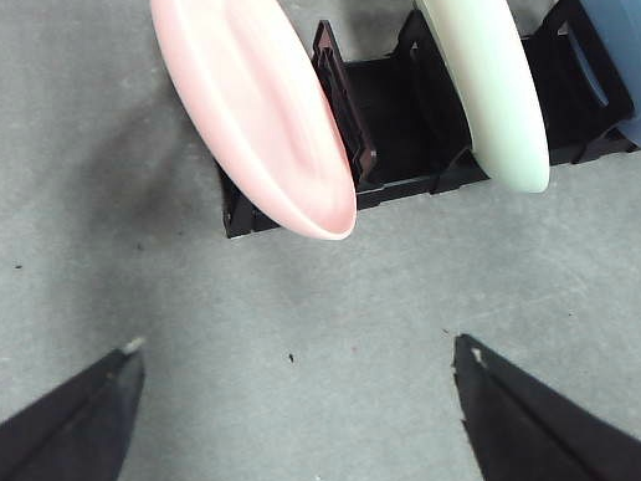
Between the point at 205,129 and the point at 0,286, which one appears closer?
the point at 205,129

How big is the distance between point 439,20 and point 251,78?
0.108 meters

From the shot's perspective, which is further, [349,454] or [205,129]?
[349,454]

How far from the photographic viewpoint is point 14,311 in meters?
0.342

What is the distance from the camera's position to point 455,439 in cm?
38.3

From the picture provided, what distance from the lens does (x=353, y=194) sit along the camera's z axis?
1.116 feet

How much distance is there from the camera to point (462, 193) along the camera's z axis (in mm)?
447

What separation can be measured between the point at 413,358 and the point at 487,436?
293 millimetres

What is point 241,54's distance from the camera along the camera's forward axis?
0.324 meters

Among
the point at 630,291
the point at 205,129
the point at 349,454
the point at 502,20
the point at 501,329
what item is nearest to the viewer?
the point at 205,129

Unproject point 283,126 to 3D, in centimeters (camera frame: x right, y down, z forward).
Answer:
(-2.2, -6.8, 33.0)

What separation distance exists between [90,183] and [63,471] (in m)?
0.321

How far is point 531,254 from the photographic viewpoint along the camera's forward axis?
44.2 centimetres

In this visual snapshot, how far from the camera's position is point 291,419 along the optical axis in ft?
1.186

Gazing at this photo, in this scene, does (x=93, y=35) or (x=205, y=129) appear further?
(x=93, y=35)

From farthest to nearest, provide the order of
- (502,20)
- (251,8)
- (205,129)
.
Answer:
(251,8) → (502,20) → (205,129)

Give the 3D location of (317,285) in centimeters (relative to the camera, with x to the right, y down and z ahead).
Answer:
(-0.2, 3.1, 39.4)

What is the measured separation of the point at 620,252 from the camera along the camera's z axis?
46.0 cm

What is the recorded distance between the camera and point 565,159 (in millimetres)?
462

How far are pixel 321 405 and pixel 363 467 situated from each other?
45mm

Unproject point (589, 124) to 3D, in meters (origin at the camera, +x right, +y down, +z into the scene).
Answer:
(0.202, -0.087, 0.432)

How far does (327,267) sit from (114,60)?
22.2 cm

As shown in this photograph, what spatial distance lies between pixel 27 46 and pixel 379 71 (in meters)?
0.264
